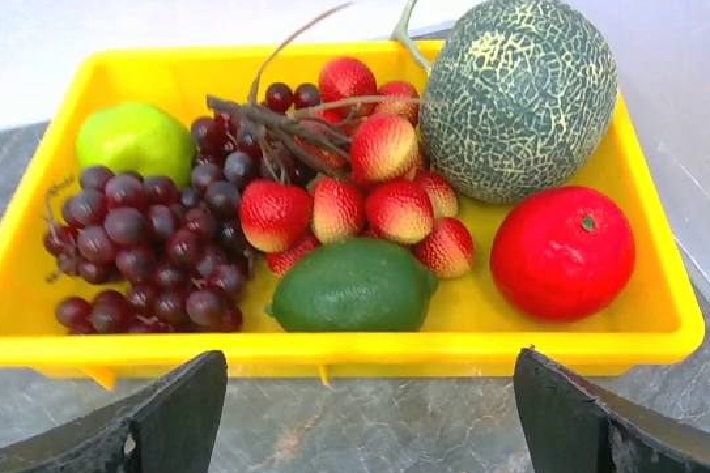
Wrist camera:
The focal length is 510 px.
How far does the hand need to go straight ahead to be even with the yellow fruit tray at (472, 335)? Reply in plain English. Close to 61 mm.
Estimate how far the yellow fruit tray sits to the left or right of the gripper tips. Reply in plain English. About 49 mm right.
